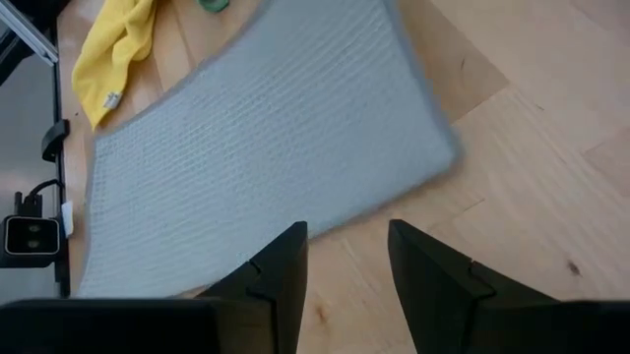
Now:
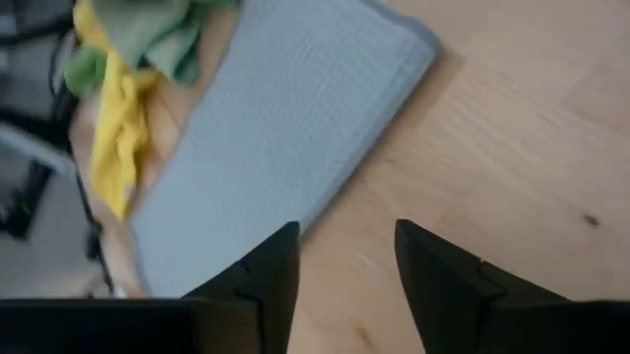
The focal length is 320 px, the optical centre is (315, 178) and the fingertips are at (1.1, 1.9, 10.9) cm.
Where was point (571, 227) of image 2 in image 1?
[555, 270]
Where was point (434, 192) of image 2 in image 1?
[436, 199]
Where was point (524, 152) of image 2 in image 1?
[533, 187]
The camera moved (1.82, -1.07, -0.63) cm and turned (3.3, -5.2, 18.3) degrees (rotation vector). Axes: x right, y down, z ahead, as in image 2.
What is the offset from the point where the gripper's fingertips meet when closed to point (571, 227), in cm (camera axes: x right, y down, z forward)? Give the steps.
Same point in image 1: (555, 270)
Lens distortion: small
Corrected for the turn = (555, 270) rotated by (-3.3, 5.2, -18.3) degrees = (629, 205)
Shift in x = 629 - 571 = 58 px
Pixels from centre = 629 - 315 = 314 px
Depth = (focal length * move right - pixels from centre * move ahead) / shift = (320 * 1.82 - 314 * (-0.63)) / 58 = (582.4 - (-197.82)) / 58 = 780.22 / 58 = 13.5 cm
Right of the camera ≈ 11.0 cm
Down from the camera ≈ 2.1 cm
From the fingertips = (right, down, depth) - fingertips = (11.0, 2.1, 13.5) - (1.1, 1.9, 10.9) = (9.9, 0.2, 2.6) cm
Between the fingers? no
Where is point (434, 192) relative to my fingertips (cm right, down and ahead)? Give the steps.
Same point in image 1: (436, 199)
Lens distortion: small
Corrected for the turn = (436, 199) rotated by (-3.3, 5.2, -18.3) degrees = (474, 173)
Shift in x = 474 - 434 = 40 px
Pixels from centre = 474 - 315 = 159 px
Depth = (focal length * move right - pixels from centre * move ahead) / shift = (320 * 1.82 - 159 * (-0.63)) / 40 = (582.4 - (-100.17)) / 40 = 682.57 / 40 = 17.1 cm
Right of the camera = (x - centre x) * depth / focal length = (434 - 315) * 17.1 / 320 = 6.4 cm
Down from the camera = (y - centre y) * depth / focal length = (192 - 178) * 17.1 / 320 = 0.7 cm
From the fingertips = (right, down, depth) - fingertips = (6.4, 0.7, 17.1) - (1.1, 1.9, 10.9) = (5.3, -1.2, 6.2) cm
Between the fingers? no
